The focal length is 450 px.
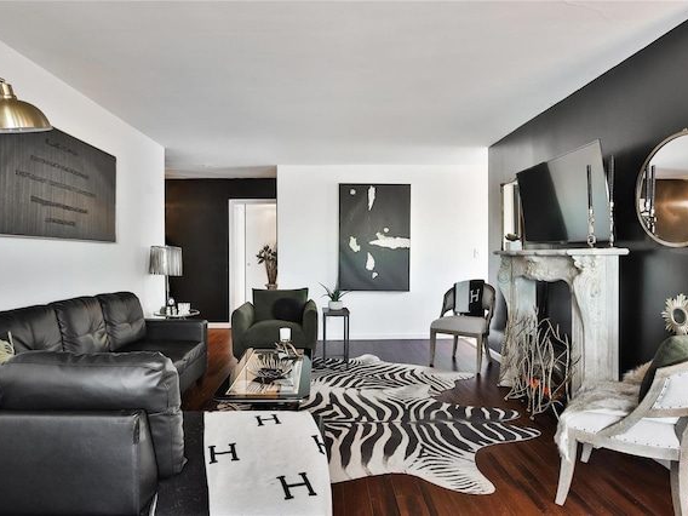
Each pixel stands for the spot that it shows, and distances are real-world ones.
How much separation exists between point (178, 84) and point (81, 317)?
6.02 feet

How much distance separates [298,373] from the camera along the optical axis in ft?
10.5

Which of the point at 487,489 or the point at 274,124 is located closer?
the point at 487,489

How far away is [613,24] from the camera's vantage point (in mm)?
2491

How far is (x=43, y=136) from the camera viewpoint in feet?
10.2

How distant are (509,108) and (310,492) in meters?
3.60

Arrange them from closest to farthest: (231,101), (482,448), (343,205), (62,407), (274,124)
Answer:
(62,407), (482,448), (231,101), (274,124), (343,205)

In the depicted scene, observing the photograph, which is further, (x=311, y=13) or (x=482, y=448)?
(x=482, y=448)

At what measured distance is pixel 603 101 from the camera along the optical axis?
3.23 metres

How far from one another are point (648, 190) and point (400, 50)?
5.75 feet

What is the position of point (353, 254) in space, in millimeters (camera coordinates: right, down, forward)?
(134, -44, 6510)

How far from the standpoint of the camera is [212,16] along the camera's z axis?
2408 millimetres

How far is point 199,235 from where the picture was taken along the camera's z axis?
750cm

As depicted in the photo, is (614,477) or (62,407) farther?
(614,477)

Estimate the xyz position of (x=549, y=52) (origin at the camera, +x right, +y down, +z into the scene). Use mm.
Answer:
(1309, -1308, 2839)

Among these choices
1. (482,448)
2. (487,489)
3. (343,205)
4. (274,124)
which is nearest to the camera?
(487,489)

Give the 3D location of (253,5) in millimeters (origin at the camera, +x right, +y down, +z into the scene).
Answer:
(-457, -1282, 2296)

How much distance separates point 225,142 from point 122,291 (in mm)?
1999

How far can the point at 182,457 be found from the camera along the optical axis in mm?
1618

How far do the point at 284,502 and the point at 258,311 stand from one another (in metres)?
3.88

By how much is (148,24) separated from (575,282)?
304 cm

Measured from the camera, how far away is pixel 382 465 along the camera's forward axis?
2.61 m

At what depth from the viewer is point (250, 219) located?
28.2 ft
